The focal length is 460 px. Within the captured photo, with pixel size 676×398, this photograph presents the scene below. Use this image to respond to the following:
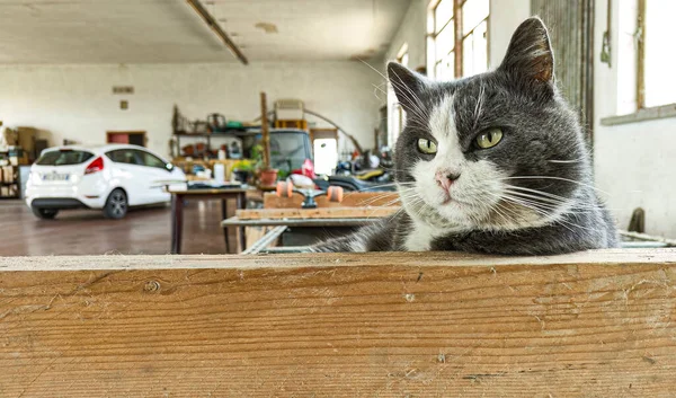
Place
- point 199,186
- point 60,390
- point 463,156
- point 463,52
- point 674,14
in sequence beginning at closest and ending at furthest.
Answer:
1. point 60,390
2. point 463,156
3. point 674,14
4. point 199,186
5. point 463,52

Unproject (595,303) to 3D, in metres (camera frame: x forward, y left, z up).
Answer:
(0.52, -0.29, -0.12)

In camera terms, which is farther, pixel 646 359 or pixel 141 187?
pixel 141 187

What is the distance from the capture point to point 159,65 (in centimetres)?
1347

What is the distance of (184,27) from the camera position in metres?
9.76

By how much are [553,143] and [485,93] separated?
142 millimetres

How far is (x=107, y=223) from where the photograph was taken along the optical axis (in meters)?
6.93

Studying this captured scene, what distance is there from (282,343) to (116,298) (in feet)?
0.63

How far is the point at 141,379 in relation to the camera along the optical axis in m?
0.53

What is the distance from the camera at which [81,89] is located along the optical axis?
534 inches

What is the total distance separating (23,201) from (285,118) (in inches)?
286

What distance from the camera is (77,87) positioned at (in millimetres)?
13531

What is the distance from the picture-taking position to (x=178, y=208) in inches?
174

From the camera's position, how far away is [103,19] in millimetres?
9172

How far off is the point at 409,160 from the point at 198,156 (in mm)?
12947

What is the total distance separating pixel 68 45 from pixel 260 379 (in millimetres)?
13168

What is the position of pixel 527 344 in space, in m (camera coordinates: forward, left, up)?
(0.53, -0.22, -0.17)

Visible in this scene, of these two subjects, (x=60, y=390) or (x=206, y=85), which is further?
(x=206, y=85)

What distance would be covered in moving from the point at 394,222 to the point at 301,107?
1248 centimetres

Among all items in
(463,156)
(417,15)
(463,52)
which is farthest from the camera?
(417,15)

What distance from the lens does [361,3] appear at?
8.37 metres

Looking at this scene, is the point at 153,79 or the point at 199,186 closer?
the point at 199,186

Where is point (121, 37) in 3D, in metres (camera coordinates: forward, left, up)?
(10.59, 5.02, 3.73)
